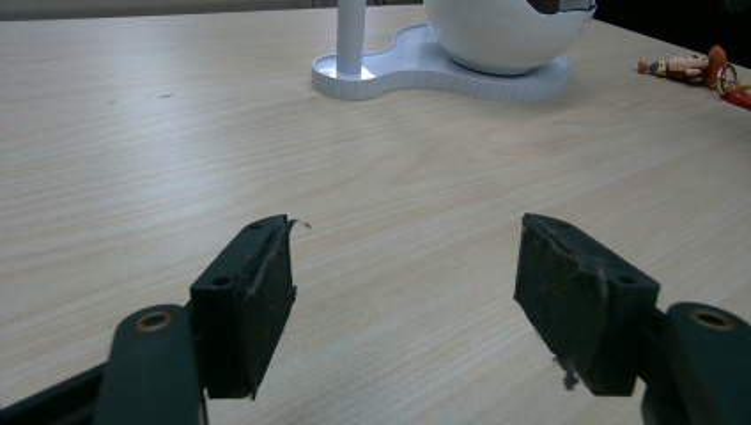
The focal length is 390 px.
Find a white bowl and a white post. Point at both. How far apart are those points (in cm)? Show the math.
White bowl: at (498, 38), depth ≈ 28.3 cm
White post: at (351, 25), depth ≈ 27.6 cm
Gap across the image ≈ 10.8 cm
Depth gap = 28.3 - 27.6 = 0.7 cm
Total distance = √(gap across the image² + depth gap²) = √(10.8² + 0.7²) = 10.8 cm
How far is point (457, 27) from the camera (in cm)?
29.4
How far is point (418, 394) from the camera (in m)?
0.127
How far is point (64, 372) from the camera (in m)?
0.120
